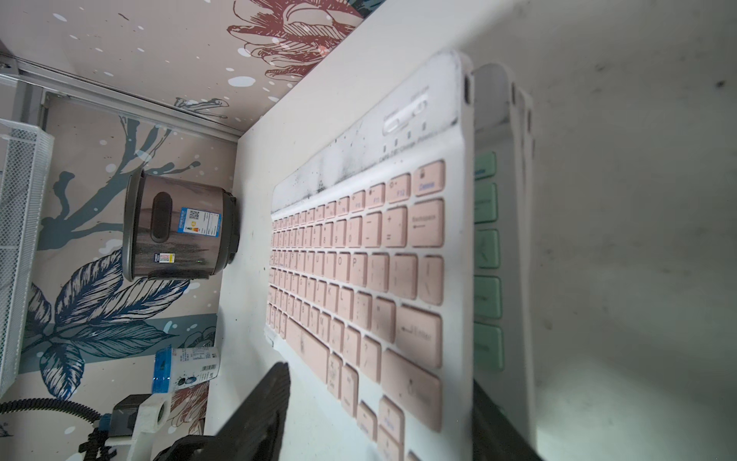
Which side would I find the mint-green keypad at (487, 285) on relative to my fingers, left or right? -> Right.
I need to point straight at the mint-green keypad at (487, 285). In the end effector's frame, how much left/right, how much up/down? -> 0.046 meters to the right and 0.025 meters up.
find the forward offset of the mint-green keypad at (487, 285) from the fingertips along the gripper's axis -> ~0.017 meters.
